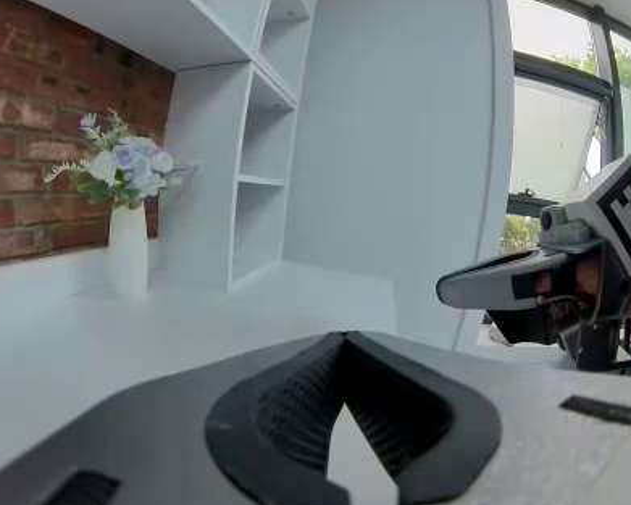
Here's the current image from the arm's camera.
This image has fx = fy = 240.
Prompt: Would you say the point at <457, 29> lies more than 170 cm from where the camera is?
Response: No.

Prompt: distance camera the point at <428, 129>
Use cm. Just the number.
Response: 86.4

Prompt: is the point at <139, 342> nearer to camera compared to the point at <288, 33>
Response: Yes.

Prompt: Could you tell me how far apart the point at <139, 342> and the point at <330, 255> really are? Use cm. Just the number.
Response: 82.0

Prompt: Going by depth from the camera, is the point at <279, 15> the nearer one relative to the point at <330, 255>?
Response: Yes.

Prompt: How far away does the point at <296, 175> sit from the point where this was shot? Use cm. Just the number.
Response: 102.2

Prompt: Distance from the point at <457, 29> to the point at <296, 175>? Use cm. Just the number.
Response: 103.2

